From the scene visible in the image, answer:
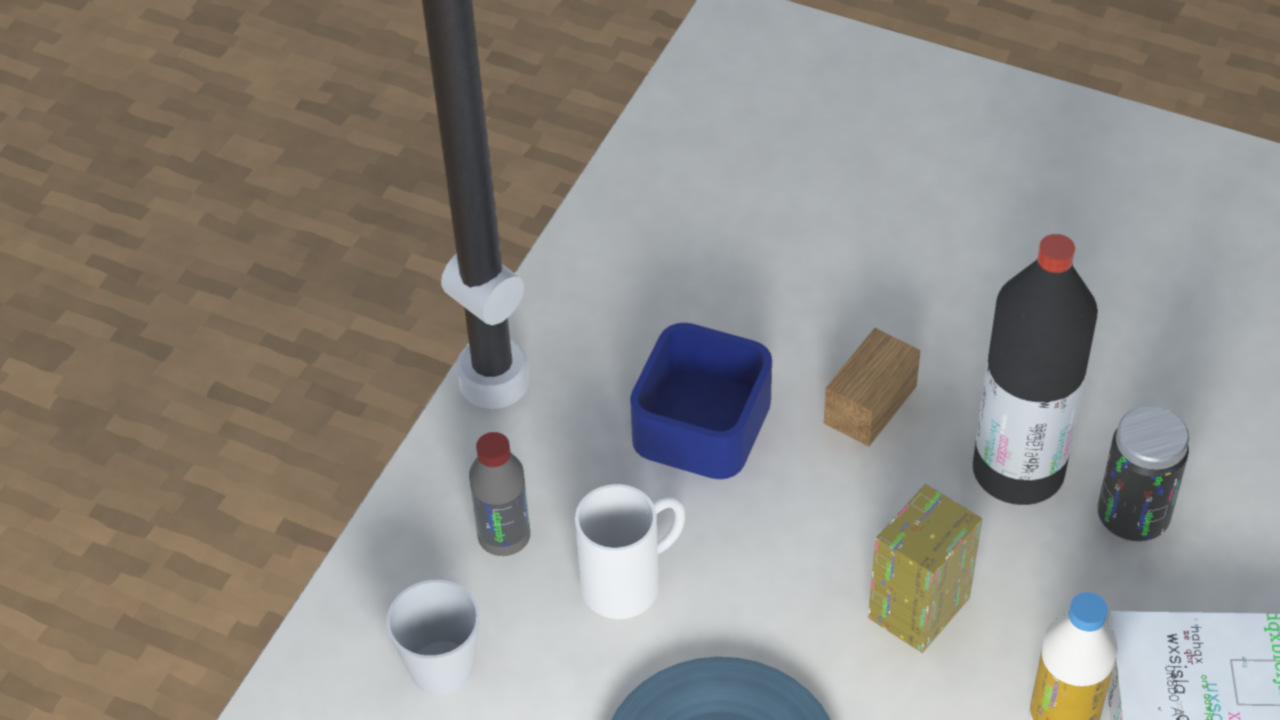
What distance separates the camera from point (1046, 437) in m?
2.031

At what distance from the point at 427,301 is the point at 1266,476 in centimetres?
141.1

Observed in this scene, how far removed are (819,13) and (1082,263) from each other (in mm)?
459

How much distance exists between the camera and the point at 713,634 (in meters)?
2.028

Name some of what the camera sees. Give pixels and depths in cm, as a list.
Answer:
- jar (1143, 473): 199.7 cm
- bottle (1034, 377): 196.5 cm

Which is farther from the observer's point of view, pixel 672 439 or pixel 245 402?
pixel 245 402

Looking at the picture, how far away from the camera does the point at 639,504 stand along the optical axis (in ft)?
6.592

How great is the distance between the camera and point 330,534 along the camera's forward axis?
294.6cm

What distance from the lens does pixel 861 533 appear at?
2.094 meters

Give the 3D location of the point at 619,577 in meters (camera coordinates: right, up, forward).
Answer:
(-0.018, -0.192, 1.990)

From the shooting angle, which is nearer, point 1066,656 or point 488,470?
point 1066,656

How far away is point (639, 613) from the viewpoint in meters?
2.043

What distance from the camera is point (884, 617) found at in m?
2.013

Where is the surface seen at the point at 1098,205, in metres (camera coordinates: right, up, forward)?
(0.479, 0.161, 2.350)

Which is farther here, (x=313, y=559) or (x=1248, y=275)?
(x=313, y=559)

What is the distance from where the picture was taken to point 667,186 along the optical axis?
238.4 centimetres

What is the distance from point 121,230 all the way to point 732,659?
1.629 m

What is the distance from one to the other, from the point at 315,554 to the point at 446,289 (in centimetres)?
91.3
